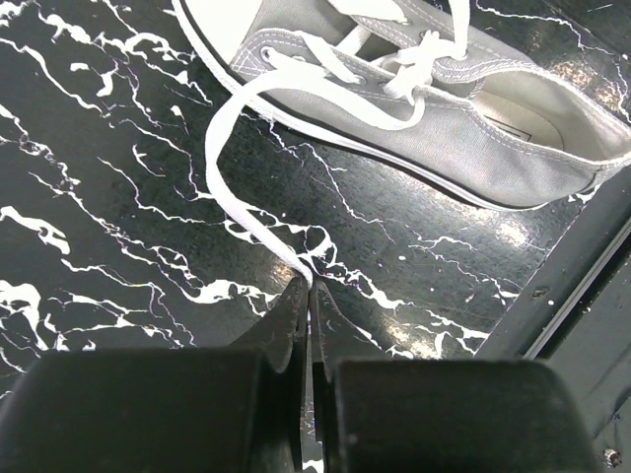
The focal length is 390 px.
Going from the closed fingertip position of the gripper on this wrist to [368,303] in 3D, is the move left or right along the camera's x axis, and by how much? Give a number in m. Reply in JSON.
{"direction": "right", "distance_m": 0.037}

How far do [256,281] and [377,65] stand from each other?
6.00 inches

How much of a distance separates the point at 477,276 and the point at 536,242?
0.044 metres

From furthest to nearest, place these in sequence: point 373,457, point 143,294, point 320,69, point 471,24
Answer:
point 143,294 → point 471,24 → point 320,69 → point 373,457

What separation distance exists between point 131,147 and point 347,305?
0.583 feet

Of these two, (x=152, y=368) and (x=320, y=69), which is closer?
(x=152, y=368)

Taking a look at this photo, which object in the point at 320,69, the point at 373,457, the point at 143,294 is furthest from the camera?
the point at 143,294

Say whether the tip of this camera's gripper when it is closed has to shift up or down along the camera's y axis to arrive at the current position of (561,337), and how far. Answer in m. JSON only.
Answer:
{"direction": "down", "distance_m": 0.048}

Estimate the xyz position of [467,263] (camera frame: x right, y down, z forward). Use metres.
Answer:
(0.101, 0.016, 0.256)

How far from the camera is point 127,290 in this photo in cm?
26.4

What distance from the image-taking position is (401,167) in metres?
0.250

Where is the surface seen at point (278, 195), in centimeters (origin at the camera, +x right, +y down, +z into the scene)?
(-2.5, -2.9, 25.3)

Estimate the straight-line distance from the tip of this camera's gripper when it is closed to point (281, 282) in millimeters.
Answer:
114

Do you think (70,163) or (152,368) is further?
(70,163)

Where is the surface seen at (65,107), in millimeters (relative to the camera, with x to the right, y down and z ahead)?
(-164, -86, 248)

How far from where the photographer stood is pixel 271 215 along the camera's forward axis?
0.835ft

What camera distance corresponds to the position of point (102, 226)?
0.258 metres

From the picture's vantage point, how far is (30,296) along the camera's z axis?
267mm

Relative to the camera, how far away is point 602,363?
261 mm

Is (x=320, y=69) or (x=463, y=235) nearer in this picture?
(x=320, y=69)

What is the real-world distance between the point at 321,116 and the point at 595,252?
0.673ft

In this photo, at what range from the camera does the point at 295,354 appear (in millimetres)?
81

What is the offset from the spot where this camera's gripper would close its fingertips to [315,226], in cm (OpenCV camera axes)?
(0.1, -2.9, 10.6)

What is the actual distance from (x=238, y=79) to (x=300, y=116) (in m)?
0.041

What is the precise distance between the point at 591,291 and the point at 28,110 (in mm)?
396

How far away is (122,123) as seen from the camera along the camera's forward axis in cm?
24.8

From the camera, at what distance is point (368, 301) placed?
0.262 meters
